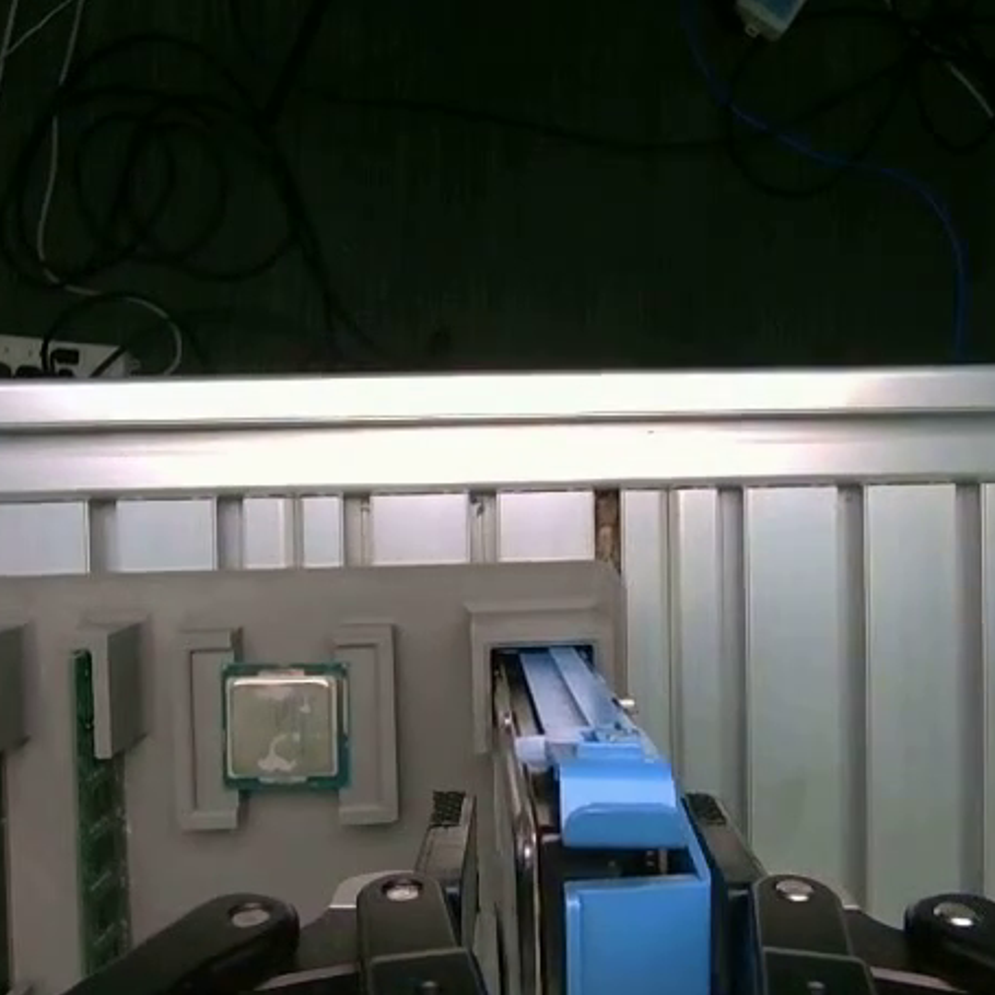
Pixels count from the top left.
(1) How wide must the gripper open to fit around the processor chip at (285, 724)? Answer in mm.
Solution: Close to 36 mm.
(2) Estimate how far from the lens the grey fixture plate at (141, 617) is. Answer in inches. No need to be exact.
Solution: Around 10 in.
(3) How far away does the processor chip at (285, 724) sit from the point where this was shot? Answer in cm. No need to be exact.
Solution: 25 cm or so.
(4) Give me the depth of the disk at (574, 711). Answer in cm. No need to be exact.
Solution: Somewhere near 17 cm.
